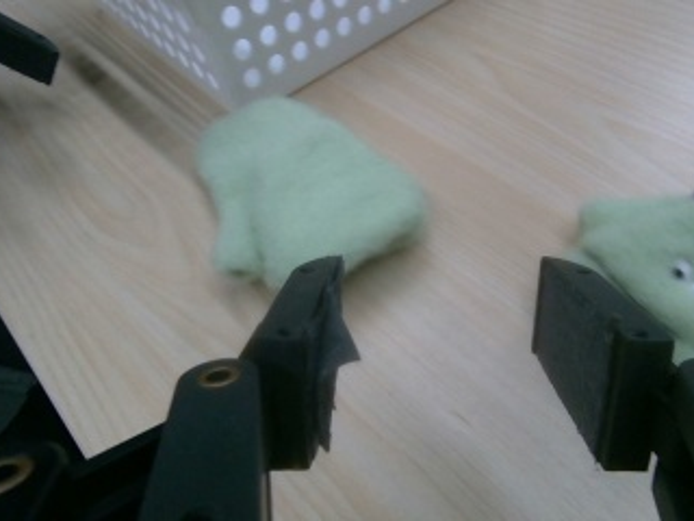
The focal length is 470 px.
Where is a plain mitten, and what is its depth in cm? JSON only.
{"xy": [306, 196], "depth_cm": 18.5}
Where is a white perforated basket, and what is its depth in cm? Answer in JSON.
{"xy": [263, 37], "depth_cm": 22.2}
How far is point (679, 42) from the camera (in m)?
0.262
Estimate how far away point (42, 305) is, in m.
0.193
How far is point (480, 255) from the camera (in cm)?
19.1
